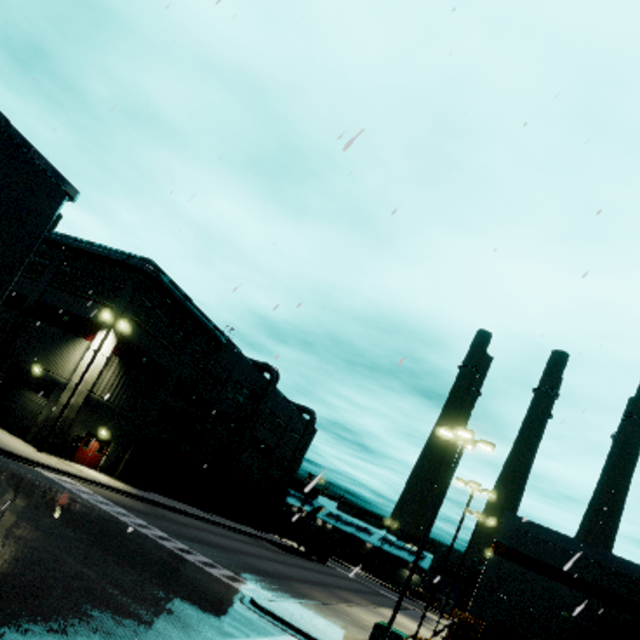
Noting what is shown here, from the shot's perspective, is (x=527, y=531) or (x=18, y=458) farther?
(x=527, y=531)

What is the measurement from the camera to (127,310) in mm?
38094

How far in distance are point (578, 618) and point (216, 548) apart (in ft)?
86.6

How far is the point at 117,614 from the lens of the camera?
1153 centimetres

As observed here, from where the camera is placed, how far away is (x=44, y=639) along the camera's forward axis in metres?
8.57

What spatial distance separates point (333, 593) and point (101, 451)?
65.1 feet

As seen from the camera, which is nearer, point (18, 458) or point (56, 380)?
point (18, 458)

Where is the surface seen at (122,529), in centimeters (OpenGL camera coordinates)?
(-850, -919, -2238)

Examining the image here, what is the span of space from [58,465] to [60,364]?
27.5 feet

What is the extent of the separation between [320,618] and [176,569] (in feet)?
24.1

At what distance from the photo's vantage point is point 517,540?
41.5 metres

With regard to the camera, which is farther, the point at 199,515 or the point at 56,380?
the point at 199,515

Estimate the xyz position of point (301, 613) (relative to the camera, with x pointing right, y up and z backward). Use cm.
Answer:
(-79, -1245, -2184)

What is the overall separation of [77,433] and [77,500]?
1364 cm

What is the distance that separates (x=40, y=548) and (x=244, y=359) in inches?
1544

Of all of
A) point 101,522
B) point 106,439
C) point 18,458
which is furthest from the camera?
point 106,439

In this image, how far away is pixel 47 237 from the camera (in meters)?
41.7

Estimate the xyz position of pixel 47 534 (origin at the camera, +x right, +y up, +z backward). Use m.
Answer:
(-8.18, -6.57, -15.49)

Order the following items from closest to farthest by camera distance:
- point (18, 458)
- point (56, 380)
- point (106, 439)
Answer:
point (18, 458)
point (56, 380)
point (106, 439)

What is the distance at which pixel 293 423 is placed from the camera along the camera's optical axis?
2623 inches

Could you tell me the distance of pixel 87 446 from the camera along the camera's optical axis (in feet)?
125

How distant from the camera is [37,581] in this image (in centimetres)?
1113

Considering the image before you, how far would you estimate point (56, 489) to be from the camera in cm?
2430
